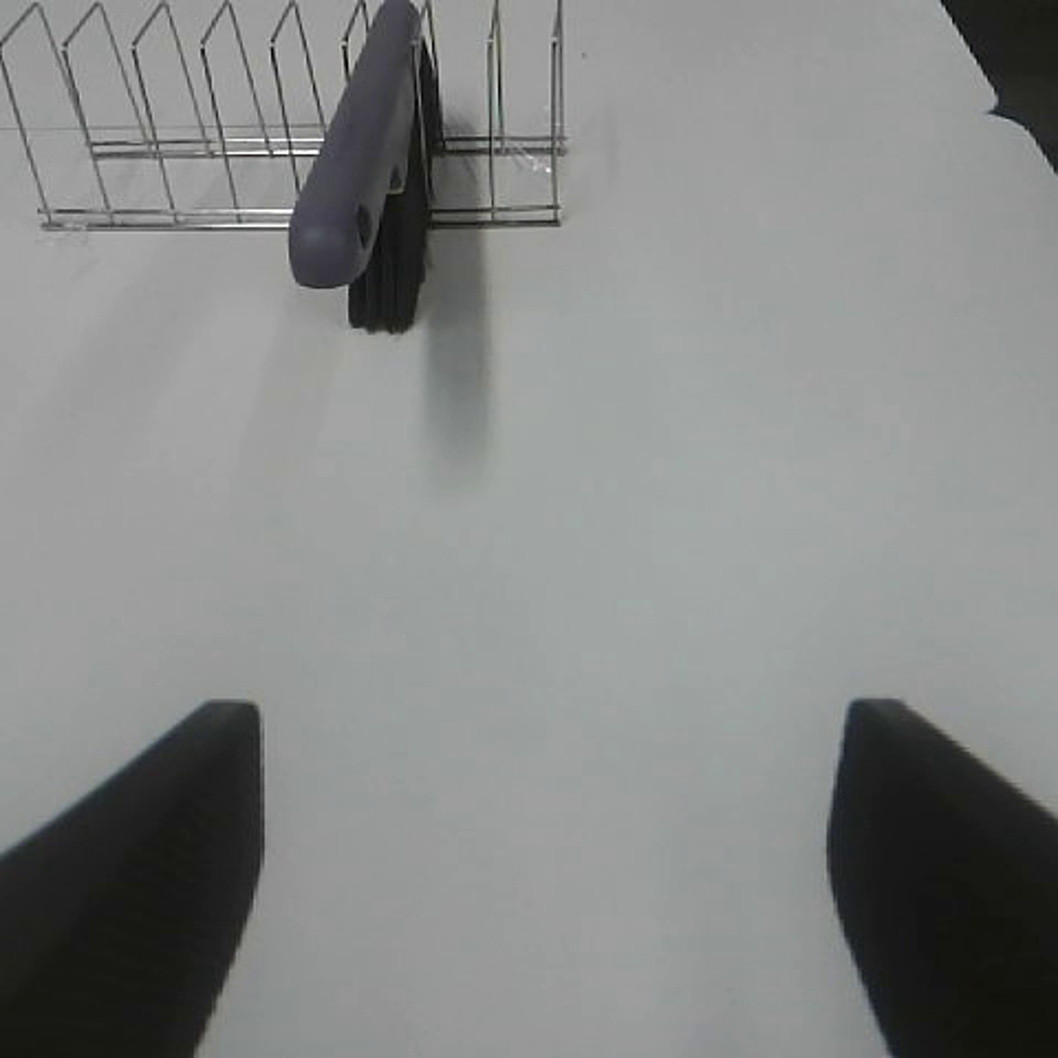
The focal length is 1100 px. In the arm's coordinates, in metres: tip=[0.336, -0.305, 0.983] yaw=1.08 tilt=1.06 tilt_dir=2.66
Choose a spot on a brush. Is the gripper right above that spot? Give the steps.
Brush: at (371, 155)
Going straight down, the gripper lands: below the image
Offset right in the image ≈ -0.068 m
Offset up in the image ≈ 0.340 m
Image right, in the arm's axes = (cos(yaw), sin(yaw)) = (cos(1.08), sin(1.08)) = (0.471, 0.882)
Image up, in the arm's axes = (-sin(yaw), cos(yaw)) = (-0.882, 0.471)
Move = offset right × image right + offset up × image up = -0.068 × (0.471, 0.882) + 0.340 × (-0.882, 0.471) = (-0.332, 0.100) m
New position = tip + move = (0.336, -0.305) + (-0.332, 0.100) = (0.004, -0.205) m
Length of the move = √((-0.332)² + 0.100²) = 0.347 m
Lined up (within 0.02 m)? 0.347 ≥ 0.02, so no
